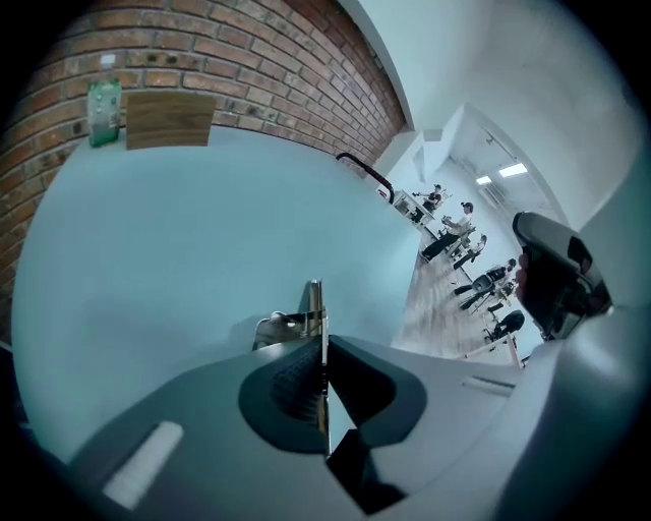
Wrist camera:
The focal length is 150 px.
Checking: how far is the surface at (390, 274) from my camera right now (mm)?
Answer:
I'd say 294 mm.
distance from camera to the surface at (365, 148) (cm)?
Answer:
The camera is 115.0 cm from the surface at (365, 148).
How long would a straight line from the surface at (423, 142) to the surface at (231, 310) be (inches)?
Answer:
Looks like 91.2 in.
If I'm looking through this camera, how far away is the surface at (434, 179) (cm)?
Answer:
449.2 cm from the camera.
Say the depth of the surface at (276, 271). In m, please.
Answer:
Looks like 0.168 m.
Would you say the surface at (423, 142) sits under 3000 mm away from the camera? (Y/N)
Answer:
Y
